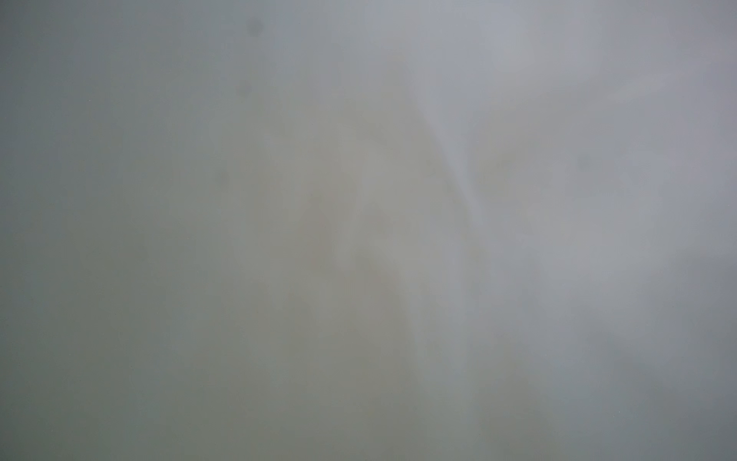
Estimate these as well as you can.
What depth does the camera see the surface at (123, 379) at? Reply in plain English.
In camera coordinates, the surface at (123, 379) has a depth of 4.8 inches.
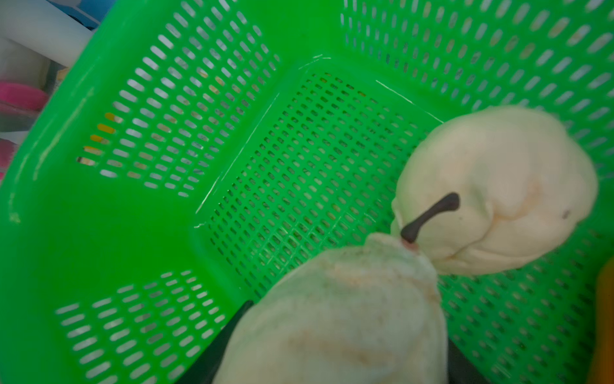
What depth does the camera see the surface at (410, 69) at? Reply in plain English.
In camera coordinates, the surface at (410, 69) has a depth of 5.8 inches.
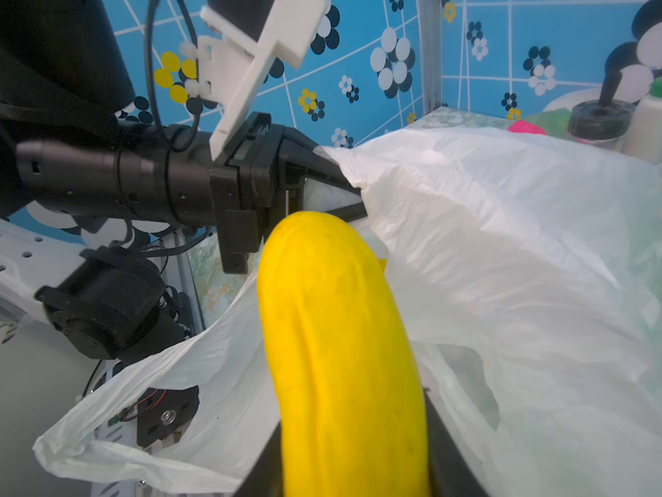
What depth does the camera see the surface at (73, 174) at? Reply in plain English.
In camera coordinates, the surface at (73, 174) has a depth of 6.2 inches.
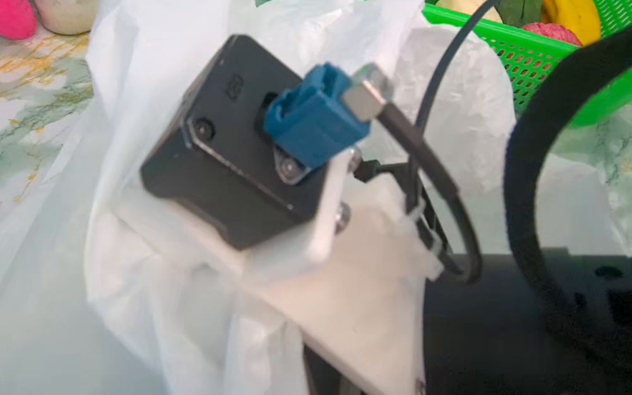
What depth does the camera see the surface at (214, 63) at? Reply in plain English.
In camera coordinates, the surface at (214, 63) has a depth of 3.4 inches.
